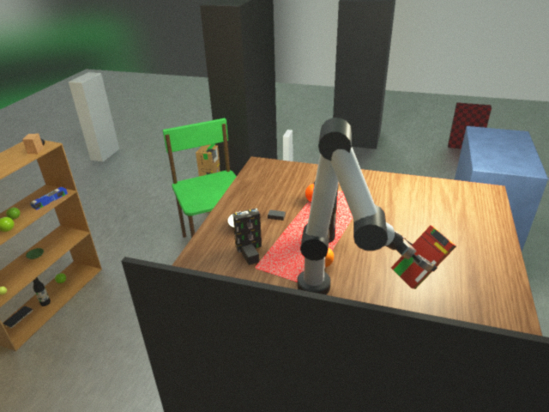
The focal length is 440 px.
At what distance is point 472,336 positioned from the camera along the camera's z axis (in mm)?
1069

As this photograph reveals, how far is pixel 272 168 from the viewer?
216.5 cm

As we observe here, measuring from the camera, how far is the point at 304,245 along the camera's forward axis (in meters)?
1.329

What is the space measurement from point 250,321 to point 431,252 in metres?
0.571

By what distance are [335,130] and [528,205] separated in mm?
1754

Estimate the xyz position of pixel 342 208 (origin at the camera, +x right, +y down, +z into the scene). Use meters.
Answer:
(0.285, 0.009, 1.861)

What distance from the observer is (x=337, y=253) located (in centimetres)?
161.9

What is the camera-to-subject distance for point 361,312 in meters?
1.132

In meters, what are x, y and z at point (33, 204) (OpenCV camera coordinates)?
(-1.351, -0.007, 2.490)

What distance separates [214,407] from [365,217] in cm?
95.0

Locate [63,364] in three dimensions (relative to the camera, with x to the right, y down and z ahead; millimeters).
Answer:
(-1128, 847, 2382)

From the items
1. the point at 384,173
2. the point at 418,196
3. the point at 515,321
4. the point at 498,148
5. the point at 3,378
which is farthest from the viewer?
the point at 498,148

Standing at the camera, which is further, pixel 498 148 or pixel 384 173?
pixel 498 148

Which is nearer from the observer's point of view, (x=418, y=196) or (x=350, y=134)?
(x=350, y=134)

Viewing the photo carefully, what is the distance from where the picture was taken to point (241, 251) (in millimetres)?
1639

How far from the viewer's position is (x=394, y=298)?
1.427 metres

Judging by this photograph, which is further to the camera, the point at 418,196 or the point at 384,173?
the point at 384,173

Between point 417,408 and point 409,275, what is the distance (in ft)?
1.235

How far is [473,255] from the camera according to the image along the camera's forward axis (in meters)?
1.592

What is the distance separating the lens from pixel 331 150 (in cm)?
114.4

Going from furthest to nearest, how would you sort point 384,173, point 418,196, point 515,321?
point 384,173
point 418,196
point 515,321

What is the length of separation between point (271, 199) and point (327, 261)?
20.06 inches

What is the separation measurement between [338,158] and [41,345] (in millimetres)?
2189
